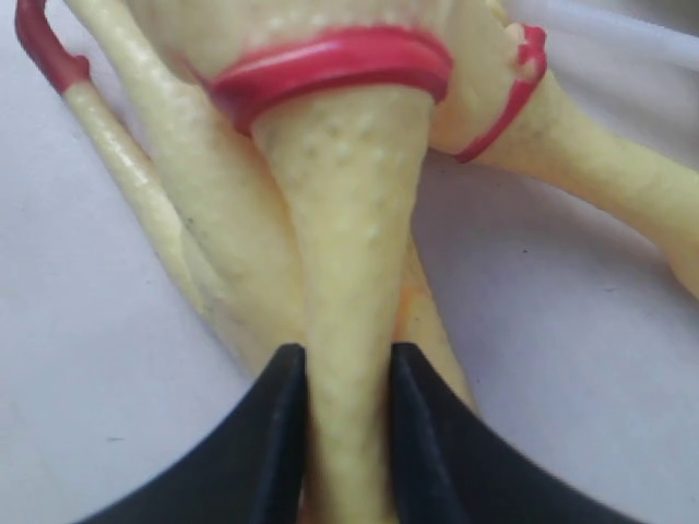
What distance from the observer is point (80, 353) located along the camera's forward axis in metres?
0.202

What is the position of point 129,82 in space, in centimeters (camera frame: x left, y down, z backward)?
(6.0, -4.3, -14.8)

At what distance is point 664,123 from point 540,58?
0.109 metres

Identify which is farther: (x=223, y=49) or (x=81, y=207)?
(x=81, y=207)

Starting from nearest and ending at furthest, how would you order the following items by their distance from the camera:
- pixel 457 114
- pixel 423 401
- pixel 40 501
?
pixel 423 401 < pixel 457 114 < pixel 40 501

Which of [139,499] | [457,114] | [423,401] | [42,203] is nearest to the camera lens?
[139,499]

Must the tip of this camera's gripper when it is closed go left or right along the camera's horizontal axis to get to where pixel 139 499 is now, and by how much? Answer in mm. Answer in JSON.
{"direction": "left", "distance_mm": 24}

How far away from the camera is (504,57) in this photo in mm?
166

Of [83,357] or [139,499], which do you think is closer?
[139,499]

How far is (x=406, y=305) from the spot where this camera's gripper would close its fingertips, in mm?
29

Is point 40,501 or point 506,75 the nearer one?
point 506,75

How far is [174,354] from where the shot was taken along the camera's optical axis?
0.673ft

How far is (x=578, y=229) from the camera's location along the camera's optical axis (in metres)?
0.229

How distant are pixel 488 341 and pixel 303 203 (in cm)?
14.2

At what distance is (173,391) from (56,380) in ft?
0.139

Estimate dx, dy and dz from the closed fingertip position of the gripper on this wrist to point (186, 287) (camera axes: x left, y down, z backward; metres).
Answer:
(0.055, -0.015, -0.064)

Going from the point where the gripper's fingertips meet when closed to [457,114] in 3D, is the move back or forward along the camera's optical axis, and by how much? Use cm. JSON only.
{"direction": "forward", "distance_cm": 4.5}

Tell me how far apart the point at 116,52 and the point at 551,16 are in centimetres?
16.6

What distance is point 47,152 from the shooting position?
216 millimetres

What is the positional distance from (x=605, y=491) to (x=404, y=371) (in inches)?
6.22

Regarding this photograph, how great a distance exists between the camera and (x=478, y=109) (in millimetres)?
167

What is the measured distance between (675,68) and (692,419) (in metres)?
0.154

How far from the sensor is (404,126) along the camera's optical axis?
0.098 metres

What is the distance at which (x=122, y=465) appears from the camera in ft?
0.644

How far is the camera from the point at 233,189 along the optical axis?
133mm

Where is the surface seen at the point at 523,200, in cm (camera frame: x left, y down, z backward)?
(-7.5, -1.6, -23.0)

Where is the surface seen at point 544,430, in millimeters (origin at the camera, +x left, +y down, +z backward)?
(-77, 75, -212)
